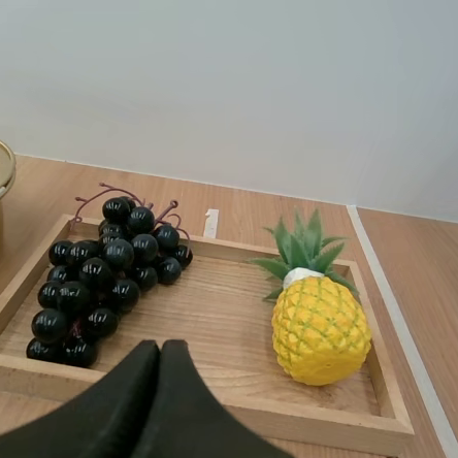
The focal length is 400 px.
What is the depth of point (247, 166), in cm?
47.1
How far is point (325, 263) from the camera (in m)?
0.282
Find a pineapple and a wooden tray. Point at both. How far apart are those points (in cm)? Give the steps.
Pineapple: pixel (321, 338), depth: about 22.5 cm
Wooden tray: pixel (216, 308), depth: about 30.4 cm
Offset in the image plane: about 5.8 cm
Depth offset = 30.4 - 22.5 = 7.9 cm
Distance = sqrt(offset in the image plane^2 + depth offset^2) = sqrt(5.8^2 + 7.9^2) = 9.8 cm
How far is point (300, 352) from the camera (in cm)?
23.0
